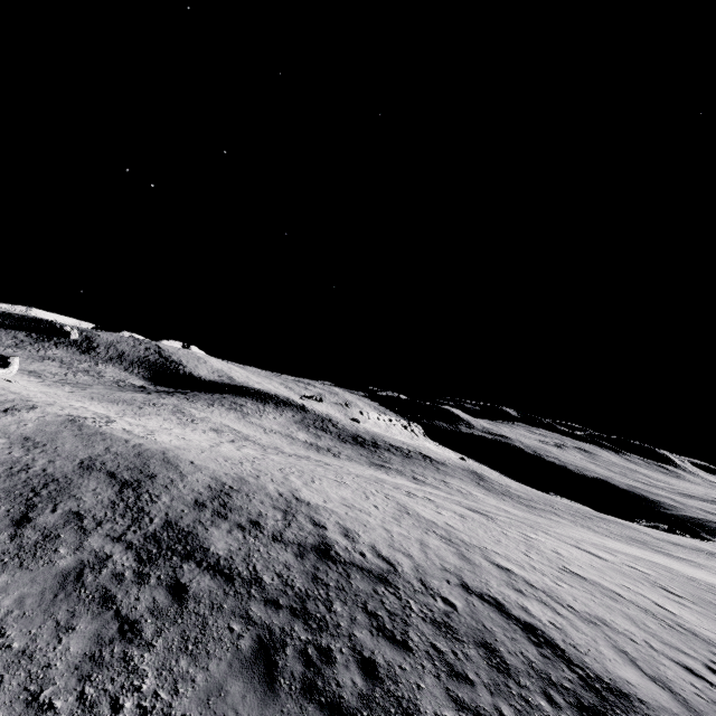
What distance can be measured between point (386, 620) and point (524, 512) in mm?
42901

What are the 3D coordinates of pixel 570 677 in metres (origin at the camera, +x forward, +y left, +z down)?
(7.87, -4.66, 7.02)

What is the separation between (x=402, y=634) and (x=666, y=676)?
7031 mm

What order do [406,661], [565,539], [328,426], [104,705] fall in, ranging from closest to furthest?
[104,705] < [406,661] < [565,539] < [328,426]

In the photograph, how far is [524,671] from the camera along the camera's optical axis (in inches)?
302

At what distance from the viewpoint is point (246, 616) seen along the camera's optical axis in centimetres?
723

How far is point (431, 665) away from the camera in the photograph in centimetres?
720

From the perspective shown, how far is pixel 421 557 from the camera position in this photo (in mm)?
11594

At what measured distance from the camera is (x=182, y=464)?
13.9 m

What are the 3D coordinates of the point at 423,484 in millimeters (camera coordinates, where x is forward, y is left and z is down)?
(42719, -7810, 15152)

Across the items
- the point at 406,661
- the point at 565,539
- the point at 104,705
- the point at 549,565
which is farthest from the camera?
the point at 565,539

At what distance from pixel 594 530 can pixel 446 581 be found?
44.5m

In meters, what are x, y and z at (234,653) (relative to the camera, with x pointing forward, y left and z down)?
(6.36, 2.20, 5.26)

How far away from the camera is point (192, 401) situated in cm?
6294

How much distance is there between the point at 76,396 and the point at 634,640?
1831 inches

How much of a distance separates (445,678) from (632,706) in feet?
13.9

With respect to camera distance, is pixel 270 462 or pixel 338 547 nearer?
pixel 338 547

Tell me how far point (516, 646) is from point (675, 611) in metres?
9.64

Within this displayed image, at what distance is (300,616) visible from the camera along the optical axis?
24.9ft

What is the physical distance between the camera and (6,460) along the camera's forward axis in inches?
411

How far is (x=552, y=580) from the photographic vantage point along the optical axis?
41.9ft

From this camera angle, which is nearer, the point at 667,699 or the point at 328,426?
the point at 667,699

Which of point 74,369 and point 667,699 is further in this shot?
point 74,369
